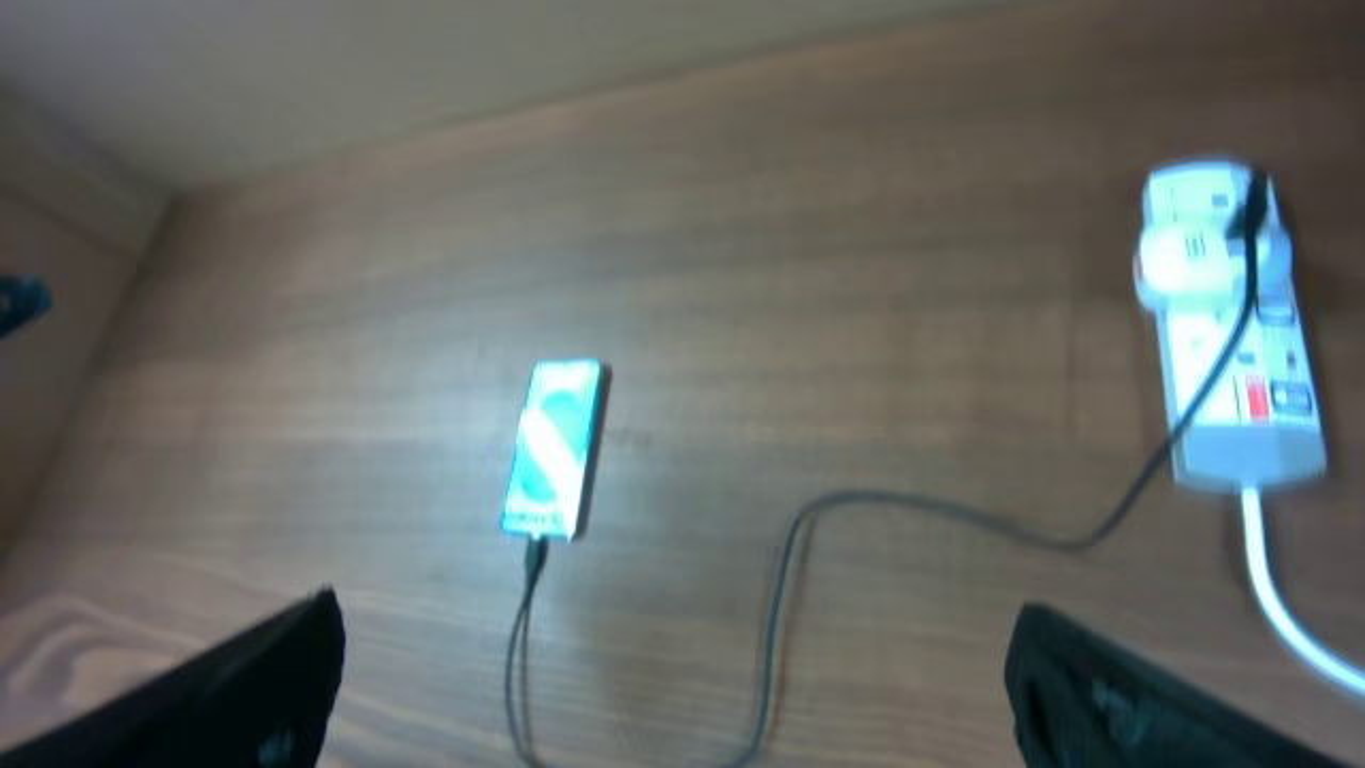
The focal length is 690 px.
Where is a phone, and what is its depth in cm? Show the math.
Position in the image: (566, 397)
Opposite edges: (541, 536), (570, 361)
Apparent size = √((570 - 541)² + (536 - 361)²) = 177 px
Real size ≈ 14.6 cm
Depth = focal length · real size / apparent size = 690 · 14.6 / 177 = 56.9 cm
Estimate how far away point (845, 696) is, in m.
0.419
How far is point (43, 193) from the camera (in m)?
0.843
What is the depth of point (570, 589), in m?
0.514
